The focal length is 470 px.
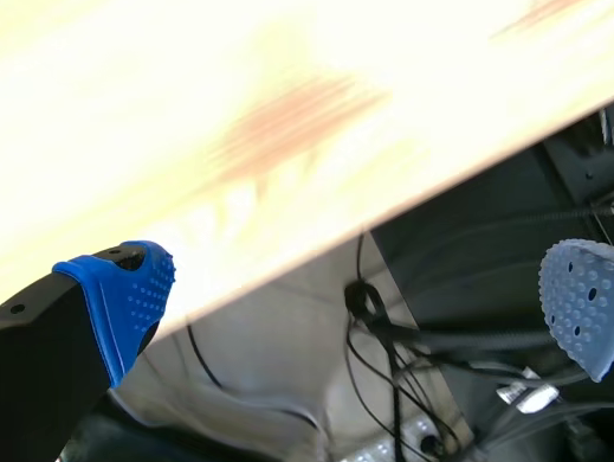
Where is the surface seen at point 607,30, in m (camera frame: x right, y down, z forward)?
(0.106, -0.071, 0.161)

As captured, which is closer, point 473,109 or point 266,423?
point 473,109

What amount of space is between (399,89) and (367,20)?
0.094ft

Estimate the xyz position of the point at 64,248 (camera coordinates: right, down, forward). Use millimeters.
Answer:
(-94, 7, 182)

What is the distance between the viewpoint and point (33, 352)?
0.073 m

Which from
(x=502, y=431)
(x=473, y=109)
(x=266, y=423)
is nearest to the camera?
(x=473, y=109)

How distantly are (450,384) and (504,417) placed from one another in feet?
0.154

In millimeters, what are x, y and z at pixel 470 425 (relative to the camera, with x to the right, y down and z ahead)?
(135, 161, 375)

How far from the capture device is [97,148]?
0.183 metres

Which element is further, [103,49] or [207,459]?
[207,459]

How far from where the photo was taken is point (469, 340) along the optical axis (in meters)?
0.356

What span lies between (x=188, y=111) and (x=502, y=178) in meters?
0.284

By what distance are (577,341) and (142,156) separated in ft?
0.511

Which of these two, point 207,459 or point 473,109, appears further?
point 207,459

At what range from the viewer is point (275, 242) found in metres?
0.172

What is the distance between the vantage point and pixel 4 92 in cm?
18.9

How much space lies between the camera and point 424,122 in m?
0.168

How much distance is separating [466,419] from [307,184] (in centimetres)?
29.9

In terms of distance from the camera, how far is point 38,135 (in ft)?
0.610

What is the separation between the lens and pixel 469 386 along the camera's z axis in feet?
1.227

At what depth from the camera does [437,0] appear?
0.556ft

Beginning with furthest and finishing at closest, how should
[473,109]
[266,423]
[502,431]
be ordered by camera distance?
1. [266,423]
2. [502,431]
3. [473,109]

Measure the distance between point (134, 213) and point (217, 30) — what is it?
77mm
